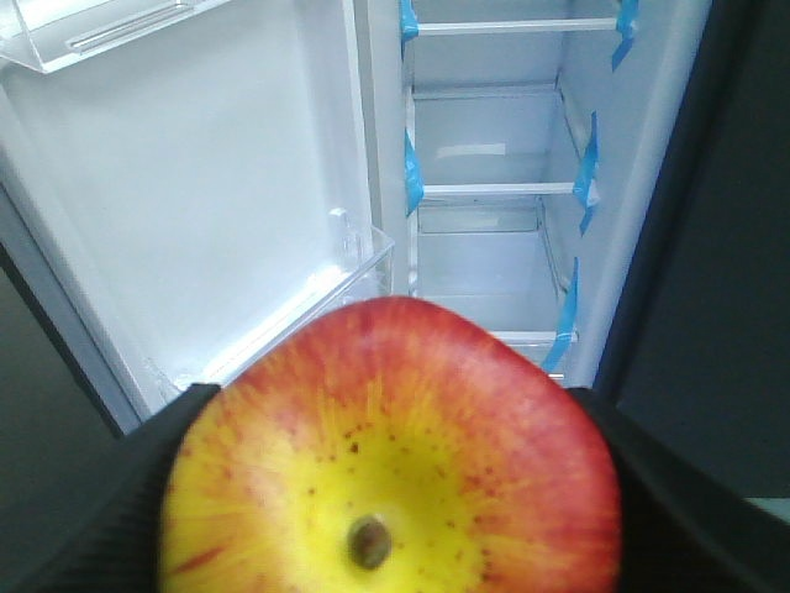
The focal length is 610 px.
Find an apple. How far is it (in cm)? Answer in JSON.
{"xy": [393, 454], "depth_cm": 8.5}
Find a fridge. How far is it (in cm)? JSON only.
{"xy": [228, 169], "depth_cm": 54.4}
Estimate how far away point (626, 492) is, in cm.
8.6
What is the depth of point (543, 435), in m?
0.086
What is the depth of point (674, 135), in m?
0.736
